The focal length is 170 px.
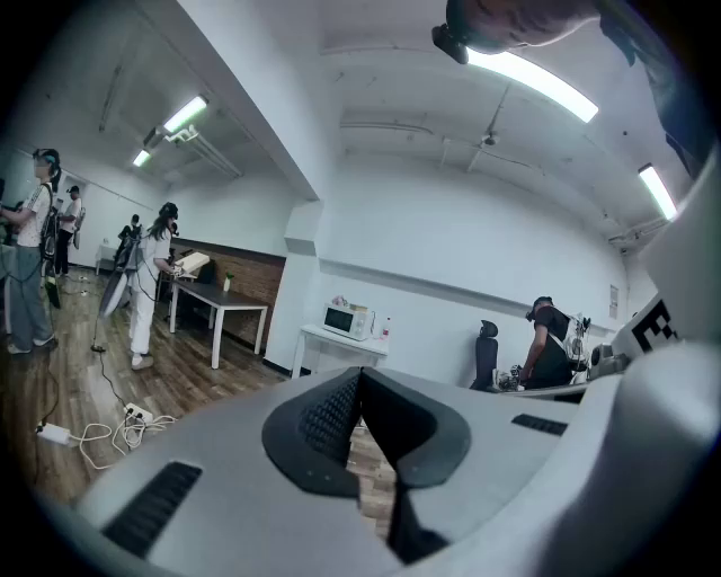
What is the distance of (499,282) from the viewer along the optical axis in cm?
157.0

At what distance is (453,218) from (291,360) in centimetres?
253.5

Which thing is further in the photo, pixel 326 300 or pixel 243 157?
pixel 243 157

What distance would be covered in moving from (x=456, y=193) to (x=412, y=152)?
79.5 cm

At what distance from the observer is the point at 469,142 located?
1.370m

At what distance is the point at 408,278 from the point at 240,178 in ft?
11.252

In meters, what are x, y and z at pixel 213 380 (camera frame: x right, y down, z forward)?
(-1.397, 0.932, 1.222)

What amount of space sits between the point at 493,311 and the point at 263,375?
278.3 cm

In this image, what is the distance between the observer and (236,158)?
2.400 m

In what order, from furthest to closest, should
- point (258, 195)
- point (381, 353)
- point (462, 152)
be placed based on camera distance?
point (258, 195) → point (462, 152) → point (381, 353)

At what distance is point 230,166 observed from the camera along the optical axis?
2177 mm

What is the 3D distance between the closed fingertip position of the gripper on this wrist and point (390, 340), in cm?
186.7

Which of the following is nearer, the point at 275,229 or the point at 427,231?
the point at 427,231

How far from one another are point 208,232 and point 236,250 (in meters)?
0.857

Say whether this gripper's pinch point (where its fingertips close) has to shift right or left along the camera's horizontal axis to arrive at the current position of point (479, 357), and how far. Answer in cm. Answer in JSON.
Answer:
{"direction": "right", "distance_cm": 121.9}

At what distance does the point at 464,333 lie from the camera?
5.597 feet

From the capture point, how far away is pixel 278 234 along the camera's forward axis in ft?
7.087

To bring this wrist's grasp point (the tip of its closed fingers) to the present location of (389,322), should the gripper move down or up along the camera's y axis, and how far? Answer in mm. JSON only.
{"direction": "down", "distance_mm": 376}

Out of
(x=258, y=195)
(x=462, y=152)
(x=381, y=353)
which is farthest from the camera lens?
(x=258, y=195)

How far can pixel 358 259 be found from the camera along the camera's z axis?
186.1 cm

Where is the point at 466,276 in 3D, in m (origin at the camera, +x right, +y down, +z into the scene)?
(1.185, -0.089, 1.641)

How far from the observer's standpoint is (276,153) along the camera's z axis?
1167 mm

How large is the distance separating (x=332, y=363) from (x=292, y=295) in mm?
952

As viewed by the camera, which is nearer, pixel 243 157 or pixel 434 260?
pixel 434 260

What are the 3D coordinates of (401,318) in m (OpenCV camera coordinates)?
(0.500, 0.378, 1.851)

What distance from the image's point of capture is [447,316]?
1762 mm

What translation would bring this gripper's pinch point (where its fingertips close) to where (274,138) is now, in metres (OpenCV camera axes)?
(-0.645, -1.187, 0.872)
